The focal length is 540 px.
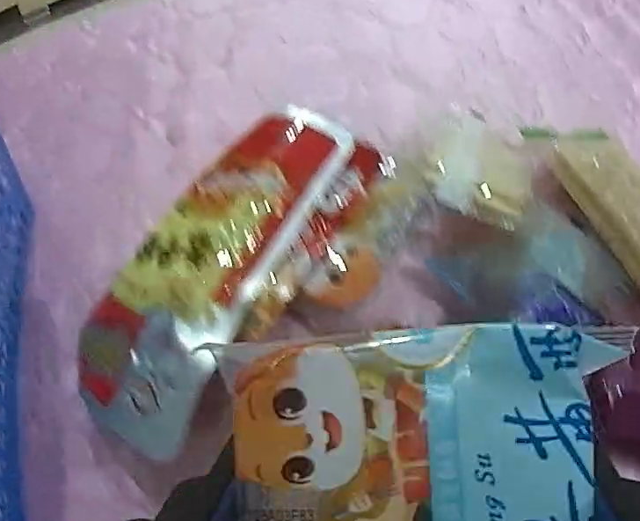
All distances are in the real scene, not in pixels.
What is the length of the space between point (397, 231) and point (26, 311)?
18.2 cm

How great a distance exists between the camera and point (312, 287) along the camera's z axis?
187 millimetres

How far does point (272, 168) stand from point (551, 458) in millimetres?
142

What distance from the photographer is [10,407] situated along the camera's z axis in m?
0.199

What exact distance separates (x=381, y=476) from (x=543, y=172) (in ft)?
0.617

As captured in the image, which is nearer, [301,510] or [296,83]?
[301,510]

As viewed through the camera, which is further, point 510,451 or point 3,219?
point 3,219

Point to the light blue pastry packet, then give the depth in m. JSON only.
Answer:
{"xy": [428, 504], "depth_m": 0.086}

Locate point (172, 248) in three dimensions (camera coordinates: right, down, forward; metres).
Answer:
(-0.054, -0.005, 0.190)

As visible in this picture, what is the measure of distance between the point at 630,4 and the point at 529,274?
12.53 inches

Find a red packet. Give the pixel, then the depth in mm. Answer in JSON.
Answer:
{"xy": [216, 239], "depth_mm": 188}

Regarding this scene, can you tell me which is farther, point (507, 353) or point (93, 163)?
point (93, 163)

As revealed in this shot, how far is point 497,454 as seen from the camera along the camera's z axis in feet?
0.286

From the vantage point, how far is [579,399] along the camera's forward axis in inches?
3.52

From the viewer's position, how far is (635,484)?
0.256 feet

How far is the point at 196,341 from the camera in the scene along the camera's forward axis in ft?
0.569

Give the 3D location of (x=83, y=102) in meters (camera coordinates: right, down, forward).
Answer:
(-0.162, -0.105, 0.327)

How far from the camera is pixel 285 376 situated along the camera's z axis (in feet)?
0.342

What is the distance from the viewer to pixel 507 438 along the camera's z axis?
0.290 ft
